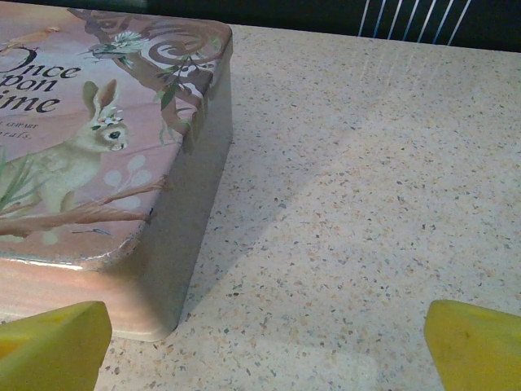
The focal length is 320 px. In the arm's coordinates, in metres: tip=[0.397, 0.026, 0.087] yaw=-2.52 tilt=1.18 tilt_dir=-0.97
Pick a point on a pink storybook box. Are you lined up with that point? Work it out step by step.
Pink storybook box: pixel (116, 99)
Where the gripper would land if lowered vertically: (258, 378)
Offset right in the image: about -0.069 m
Offset up in the image: about 0.095 m
Image right, in the arm's axes = (cos(yaw), sin(yaw)) = (cos(-2.52), sin(-2.52)) = (-0.813, -0.582)
Image up, in the arm's axes = (-sin(yaw), cos(yaw)) = (0.582, -0.813)
Move = offset right * image right + offset up * image up = -0.069 * (-0.813, -0.582) + 0.095 * (0.582, -0.813) = (0.111, -0.037) m
New position = tip + move = (0.397, 0.026) + (0.111, -0.037) = (0.508, -0.011) m
Distance to move = sqrt(0.111^2 + (-0.037)^2) = 0.117 m
Lined up (within 0.02 m)? 0.117 >= 0.02, so no
